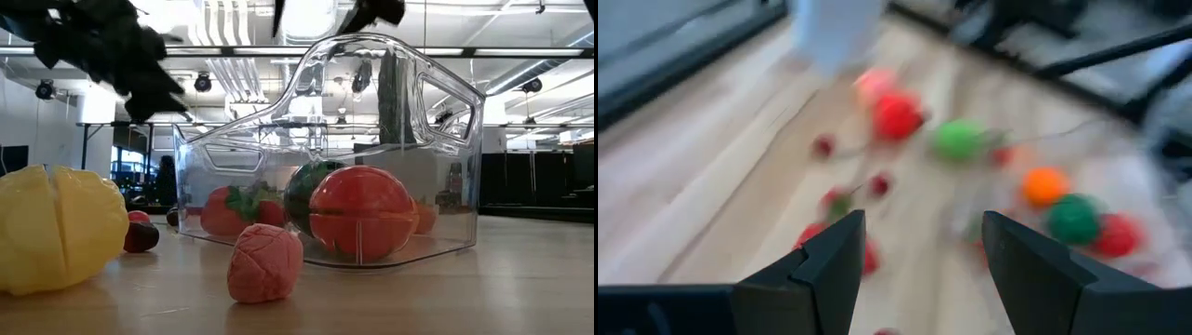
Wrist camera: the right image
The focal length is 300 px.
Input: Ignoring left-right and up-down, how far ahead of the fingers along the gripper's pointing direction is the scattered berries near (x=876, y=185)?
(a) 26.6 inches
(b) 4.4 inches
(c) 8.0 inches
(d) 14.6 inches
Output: (c)
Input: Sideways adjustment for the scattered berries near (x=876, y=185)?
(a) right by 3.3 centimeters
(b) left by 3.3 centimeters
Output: (b)
